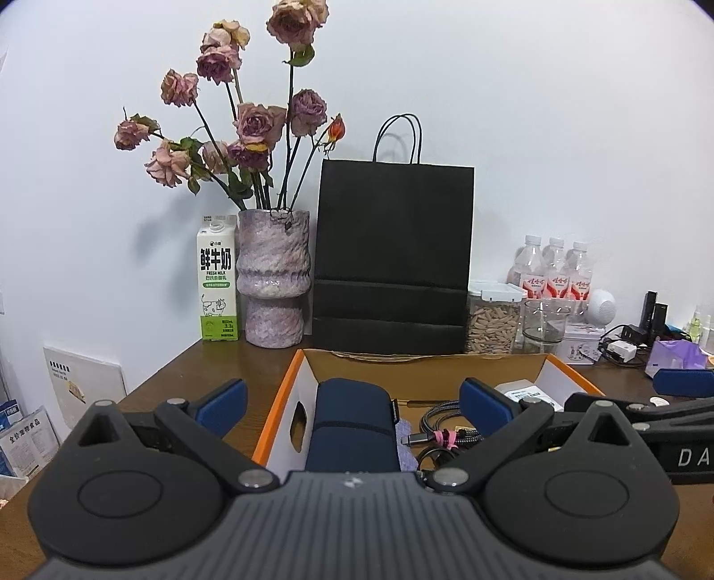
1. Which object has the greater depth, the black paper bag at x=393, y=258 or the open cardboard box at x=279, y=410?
the black paper bag
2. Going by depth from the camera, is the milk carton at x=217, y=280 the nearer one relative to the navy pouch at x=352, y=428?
no
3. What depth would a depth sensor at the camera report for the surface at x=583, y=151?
55.3 cm
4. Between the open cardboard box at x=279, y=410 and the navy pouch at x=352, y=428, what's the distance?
6.2 cm
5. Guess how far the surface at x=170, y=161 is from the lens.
40.4 cm
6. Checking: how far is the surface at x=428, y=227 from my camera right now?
51.5 cm
